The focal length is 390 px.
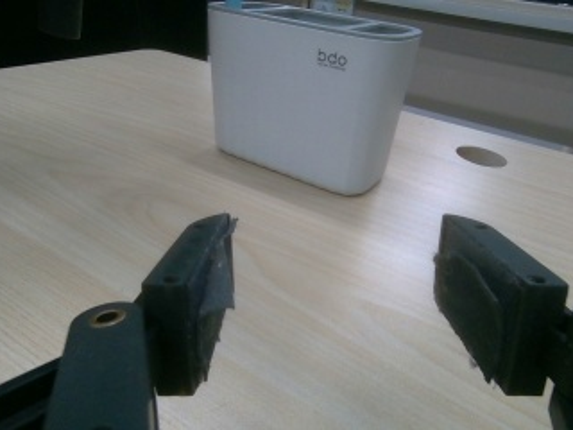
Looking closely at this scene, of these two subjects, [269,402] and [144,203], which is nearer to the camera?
[269,402]

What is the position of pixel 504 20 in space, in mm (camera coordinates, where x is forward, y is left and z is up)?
(1217, -699, 624)

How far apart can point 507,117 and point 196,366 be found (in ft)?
5.283

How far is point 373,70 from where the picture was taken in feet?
0.767

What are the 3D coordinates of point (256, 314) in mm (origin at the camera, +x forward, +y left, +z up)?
(189, 14, -48)

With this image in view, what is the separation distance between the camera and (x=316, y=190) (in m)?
0.294

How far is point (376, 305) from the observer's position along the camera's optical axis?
0.654 feet

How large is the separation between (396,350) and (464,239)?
107 mm

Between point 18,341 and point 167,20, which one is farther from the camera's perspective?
point 167,20

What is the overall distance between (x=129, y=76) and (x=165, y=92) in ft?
0.251

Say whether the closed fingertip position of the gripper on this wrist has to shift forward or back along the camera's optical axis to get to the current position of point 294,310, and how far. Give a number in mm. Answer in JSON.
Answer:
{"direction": "forward", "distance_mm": 80}

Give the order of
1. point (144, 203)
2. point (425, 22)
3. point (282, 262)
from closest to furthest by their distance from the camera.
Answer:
point (282, 262) → point (144, 203) → point (425, 22)

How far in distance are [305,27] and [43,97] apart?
311 millimetres

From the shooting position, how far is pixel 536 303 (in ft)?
0.220

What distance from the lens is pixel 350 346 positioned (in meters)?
0.177

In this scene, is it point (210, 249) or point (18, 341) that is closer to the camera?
point (210, 249)

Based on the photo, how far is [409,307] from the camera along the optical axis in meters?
0.200

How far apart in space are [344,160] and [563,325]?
0.693ft

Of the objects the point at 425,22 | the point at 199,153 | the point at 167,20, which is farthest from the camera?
the point at 425,22

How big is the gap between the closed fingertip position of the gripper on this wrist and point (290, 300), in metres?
0.094

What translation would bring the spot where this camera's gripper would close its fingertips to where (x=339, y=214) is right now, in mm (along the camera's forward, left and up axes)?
(157, -24, 7)

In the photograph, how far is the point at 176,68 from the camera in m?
0.543

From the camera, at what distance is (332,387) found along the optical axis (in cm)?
15.9

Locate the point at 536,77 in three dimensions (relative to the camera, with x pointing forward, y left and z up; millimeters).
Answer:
(1287, -851, 467)

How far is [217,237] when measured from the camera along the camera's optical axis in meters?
0.088

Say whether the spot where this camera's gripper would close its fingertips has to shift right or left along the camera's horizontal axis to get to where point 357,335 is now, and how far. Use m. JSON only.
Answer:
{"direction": "right", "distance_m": 0.021}

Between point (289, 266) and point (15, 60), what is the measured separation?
2.705 ft
